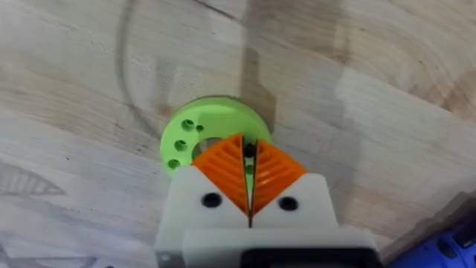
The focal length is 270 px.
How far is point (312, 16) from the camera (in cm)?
18.0
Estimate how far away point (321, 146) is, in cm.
22.9
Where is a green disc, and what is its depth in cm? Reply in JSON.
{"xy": [212, 134], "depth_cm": 20.2}
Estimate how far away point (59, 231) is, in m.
0.287
